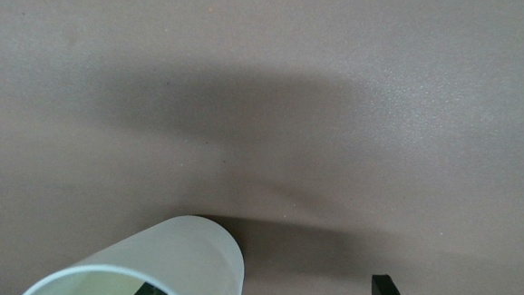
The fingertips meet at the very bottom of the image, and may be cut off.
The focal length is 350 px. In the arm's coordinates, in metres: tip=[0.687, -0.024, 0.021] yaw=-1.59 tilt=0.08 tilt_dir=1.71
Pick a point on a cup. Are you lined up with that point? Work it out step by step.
Cup: pixel (182, 261)
Spot straight below the gripper: (275, 259)
Error right in the image ~ -0.026 m
Error up in the image ~ 0.025 m
Image right, in the arm's axes = (cos(yaw), sin(yaw)) = (cos(-1.59), sin(-1.59)) = (-0.019, -1.000)
Image up, in the arm's axes = (-sin(yaw), cos(yaw)) = (1.000, -0.019)
Move = error right * image right + error up * image up = -0.026 * (-0.019, -1.000) + 0.025 * (1.000, -0.019) = (0.025, 0.026) m
Target = tip + move = (0.687, -0.024) + (0.025, 0.026) = (0.712, 0.002) m
Length of the move = sqrt(0.025**2 + 0.026**2) = 0.036 m
Lined up (within 0.02 m)? 0.036 >= 0.02, so no
